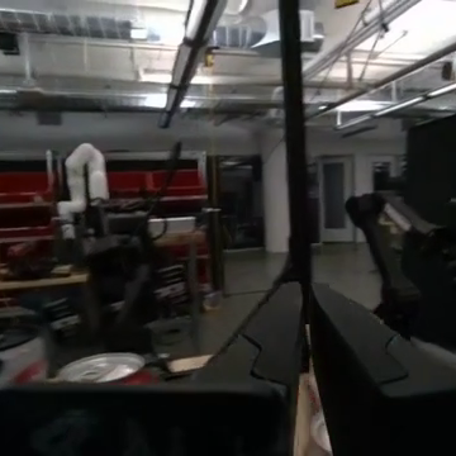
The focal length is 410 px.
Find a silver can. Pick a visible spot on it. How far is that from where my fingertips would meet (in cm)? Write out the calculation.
Where the fingertips would meet: pixel (309, 303), depth ≈ 11.0 cm
Silver can: pixel (109, 367), depth ≈ 28.1 cm
Ahead = object depth - fingertip depth = 28.1 - 11.0 = 17.1 cm
Right of the fingertips ≈ -12.1 cm
Down from the fingertips ≈ 7.5 cm
Distance = sqrt(ahead^2 + right^2 + down^2) = sqrt(17.1^2 + (-12.1)^2 + 7.5^2) = 22.3 cm
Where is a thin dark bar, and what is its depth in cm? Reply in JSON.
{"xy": [295, 179], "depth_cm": 86.2}
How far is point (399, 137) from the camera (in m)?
5.468
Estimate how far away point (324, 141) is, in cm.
522.0
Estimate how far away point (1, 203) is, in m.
3.560
